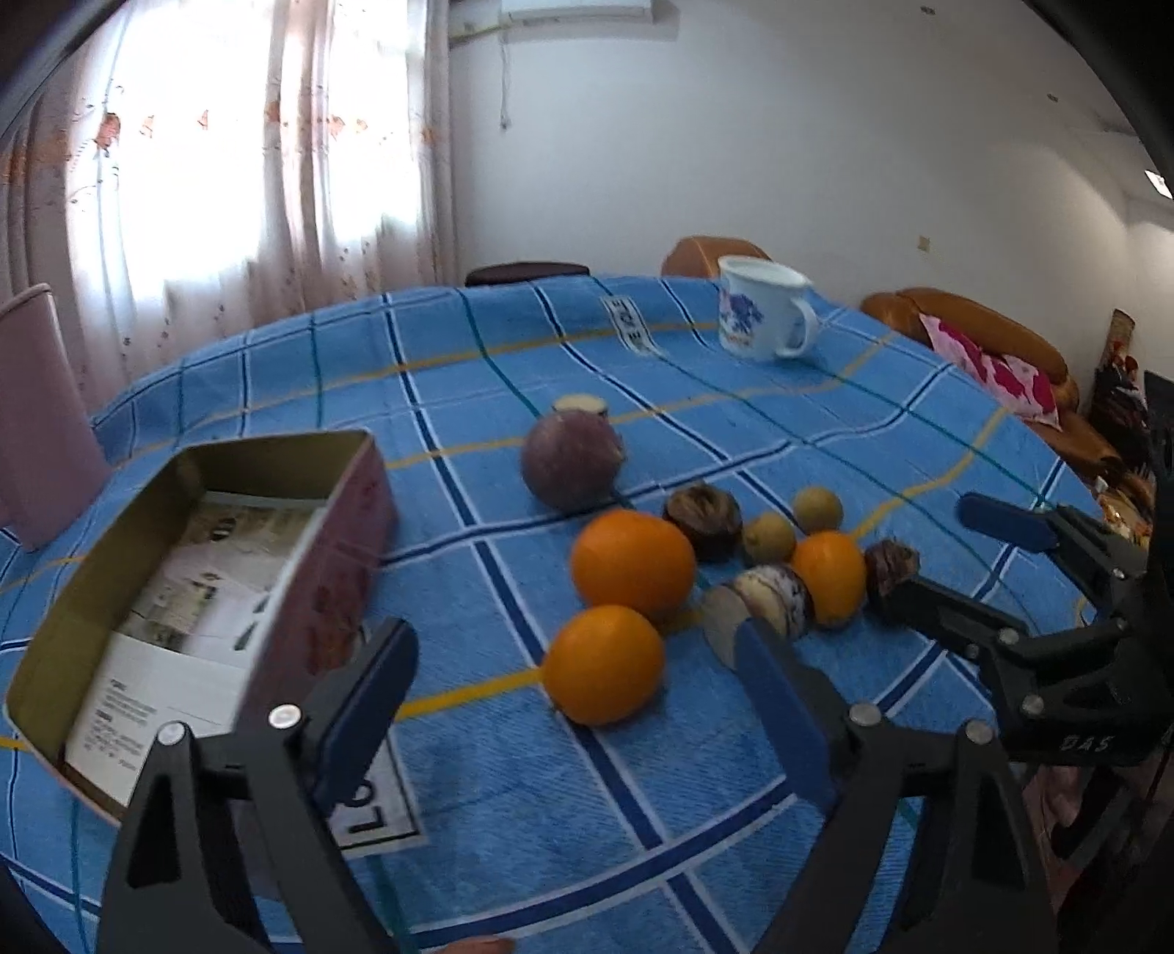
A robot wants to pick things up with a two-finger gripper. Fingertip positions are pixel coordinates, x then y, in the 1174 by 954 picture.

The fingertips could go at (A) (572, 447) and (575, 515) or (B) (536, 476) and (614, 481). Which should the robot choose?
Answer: A

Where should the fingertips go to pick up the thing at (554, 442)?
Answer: [[499, 485], [644, 470]]

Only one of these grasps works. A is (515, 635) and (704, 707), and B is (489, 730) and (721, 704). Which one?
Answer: A

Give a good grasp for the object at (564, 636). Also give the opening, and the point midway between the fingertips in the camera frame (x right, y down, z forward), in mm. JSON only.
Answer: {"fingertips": [[513, 670], [691, 688]], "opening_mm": 59, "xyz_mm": [9, 58, 138]}

